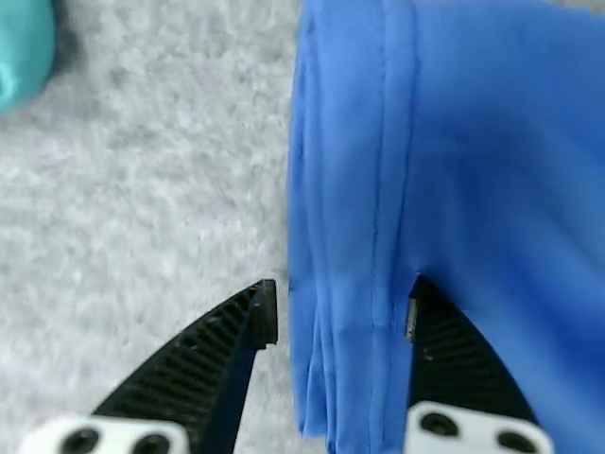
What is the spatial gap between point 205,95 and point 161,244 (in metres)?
0.048

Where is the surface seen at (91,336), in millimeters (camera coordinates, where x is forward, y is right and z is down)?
(149, -69, 39)

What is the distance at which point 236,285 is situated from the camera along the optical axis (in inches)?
5.30

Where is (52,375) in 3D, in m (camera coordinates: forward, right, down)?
(0.162, -0.090, 0.058)

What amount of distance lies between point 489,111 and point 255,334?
0.080m

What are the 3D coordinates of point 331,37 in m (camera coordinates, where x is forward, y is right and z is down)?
(0.092, 0.008, -0.039)

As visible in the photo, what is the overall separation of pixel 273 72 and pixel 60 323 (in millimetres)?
112

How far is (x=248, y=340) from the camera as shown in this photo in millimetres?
110

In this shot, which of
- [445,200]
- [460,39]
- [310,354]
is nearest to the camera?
[460,39]

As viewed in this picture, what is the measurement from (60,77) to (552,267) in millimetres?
134

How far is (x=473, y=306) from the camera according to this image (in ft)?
0.404

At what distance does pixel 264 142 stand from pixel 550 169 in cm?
7.0

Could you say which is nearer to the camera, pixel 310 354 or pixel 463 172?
pixel 463 172

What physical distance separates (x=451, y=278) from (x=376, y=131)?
1.92 inches

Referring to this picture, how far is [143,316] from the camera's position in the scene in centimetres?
14.3

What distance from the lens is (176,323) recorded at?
0.145 metres

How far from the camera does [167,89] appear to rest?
0.102 meters

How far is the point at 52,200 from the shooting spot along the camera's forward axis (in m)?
0.120

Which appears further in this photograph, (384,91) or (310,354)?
(310,354)

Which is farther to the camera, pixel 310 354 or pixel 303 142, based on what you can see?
pixel 310 354

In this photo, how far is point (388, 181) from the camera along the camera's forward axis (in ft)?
0.353

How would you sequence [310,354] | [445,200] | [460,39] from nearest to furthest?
[460,39]
[445,200]
[310,354]

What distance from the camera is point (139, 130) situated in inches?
4.25
